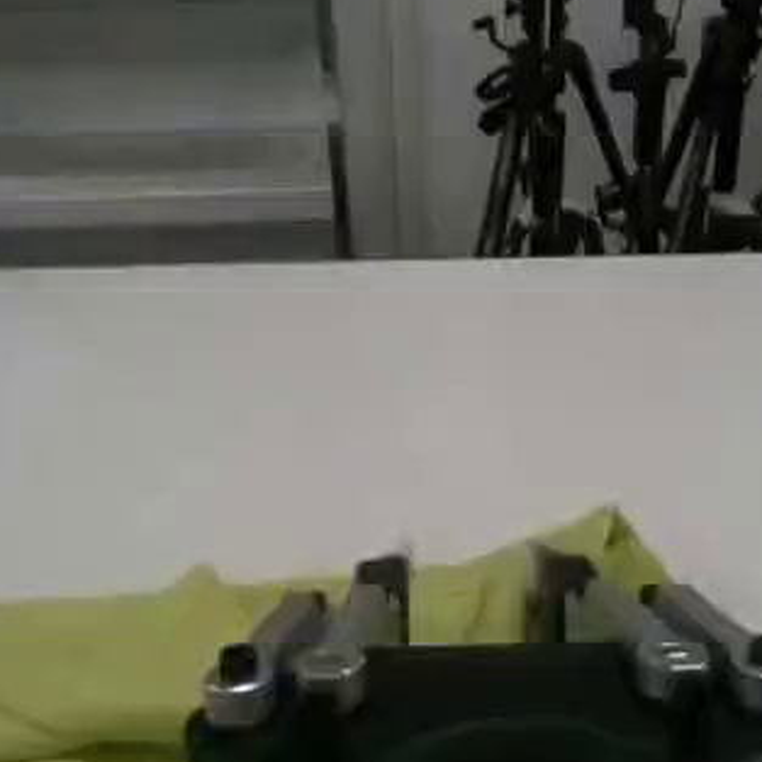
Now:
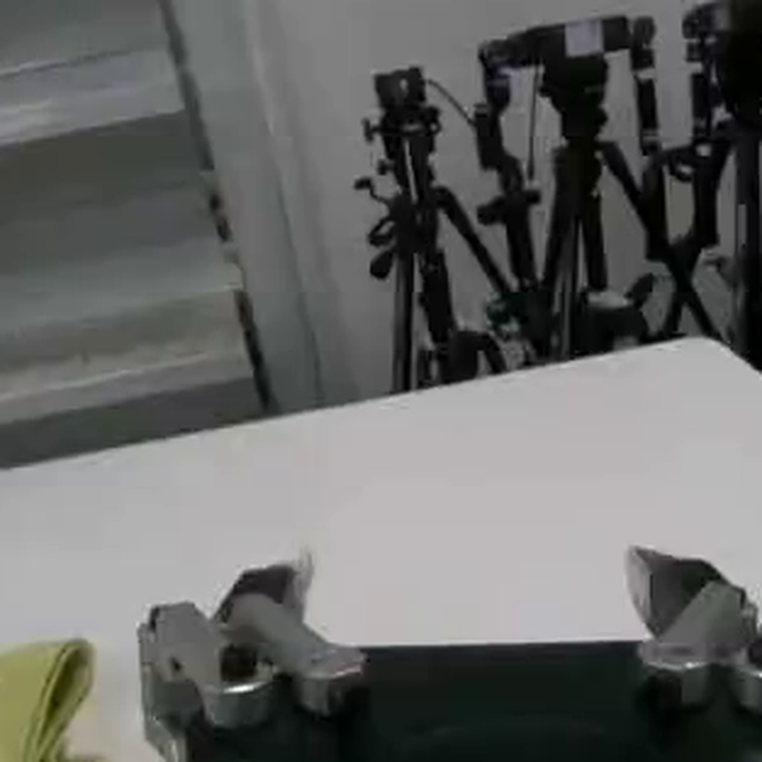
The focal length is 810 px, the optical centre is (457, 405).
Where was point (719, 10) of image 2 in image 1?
out of view
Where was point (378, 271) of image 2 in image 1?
[487, 126]
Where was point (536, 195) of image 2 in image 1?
[680, 68]
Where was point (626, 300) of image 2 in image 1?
[751, 209]
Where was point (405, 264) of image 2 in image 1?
[517, 123]
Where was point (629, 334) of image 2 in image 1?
[752, 245]
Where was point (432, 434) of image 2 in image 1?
[544, 311]
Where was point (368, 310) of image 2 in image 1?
[461, 173]
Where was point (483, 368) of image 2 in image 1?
[583, 255]
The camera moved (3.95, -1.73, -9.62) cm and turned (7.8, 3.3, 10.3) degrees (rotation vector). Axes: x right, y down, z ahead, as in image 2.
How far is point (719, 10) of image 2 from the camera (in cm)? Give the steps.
In image 1: out of view, so can't triangulate
Depth by eye ≈ 119.0 cm
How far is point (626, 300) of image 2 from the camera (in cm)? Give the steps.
In image 1: (751, 209)
Lens distortion: small
Corrected for the turn = (751, 209) rotated by (-7.8, -3.3, -10.3) degrees = (664, 282)
Shift in x = 664 − 626 = 38 px
Pixels from centre = 664 − 457 = 207 px
Depth = (focal length × move right − pixels from centre × move ahead) / shift = (810 × 3.95 − 207 × (-9.62)) / 38 = (3199.5 − (-1991.34)) / 38 = 5190.84 / 38 = 136.6 cm
